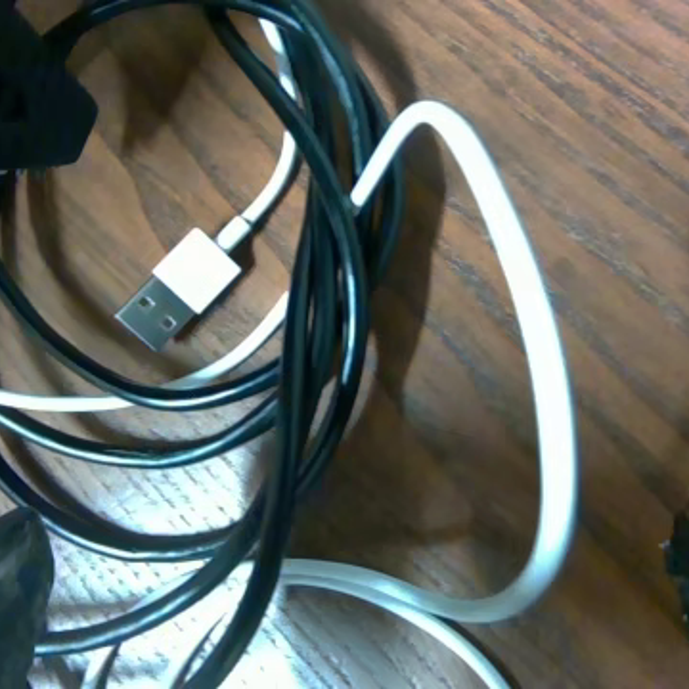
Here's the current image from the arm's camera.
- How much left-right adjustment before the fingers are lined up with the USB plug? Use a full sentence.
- To line the gripper up with the USB plug, it needs to move 3.4 cm left.
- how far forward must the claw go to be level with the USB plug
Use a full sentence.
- For the fingertips to be even with the USB plug, the arm must advance 6.0 cm.
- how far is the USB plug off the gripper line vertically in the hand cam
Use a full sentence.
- In the gripper frame, the vertical correction needed to align with the USB plug is 2.8 cm up.
